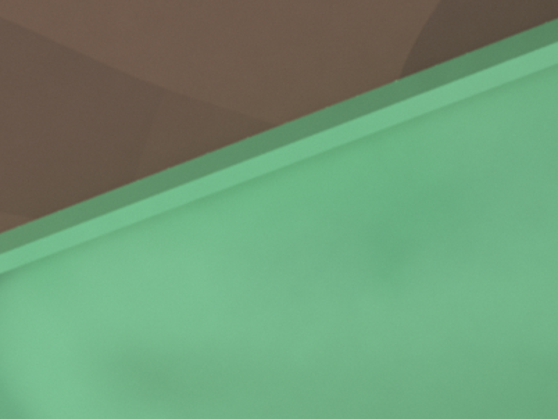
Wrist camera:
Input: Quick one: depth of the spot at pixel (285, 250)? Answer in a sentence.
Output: The distance from the camera to the spot at pixel (285, 250) is 129 mm.
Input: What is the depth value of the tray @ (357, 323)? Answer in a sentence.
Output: The image puts the tray @ (357, 323) at a depth of 134 mm.
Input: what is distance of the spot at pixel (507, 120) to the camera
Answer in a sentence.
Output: From the viewpoint of this photo, the spot at pixel (507, 120) is 121 mm away.
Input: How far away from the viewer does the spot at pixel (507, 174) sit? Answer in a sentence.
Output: From the viewpoint of this photo, the spot at pixel (507, 174) is 124 mm away.
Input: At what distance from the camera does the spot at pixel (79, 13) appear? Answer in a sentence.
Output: The camera is separated from the spot at pixel (79, 13) by 117 mm.
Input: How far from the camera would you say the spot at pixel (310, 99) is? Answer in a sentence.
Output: The z-distance from the camera to the spot at pixel (310, 99) is 122 mm.
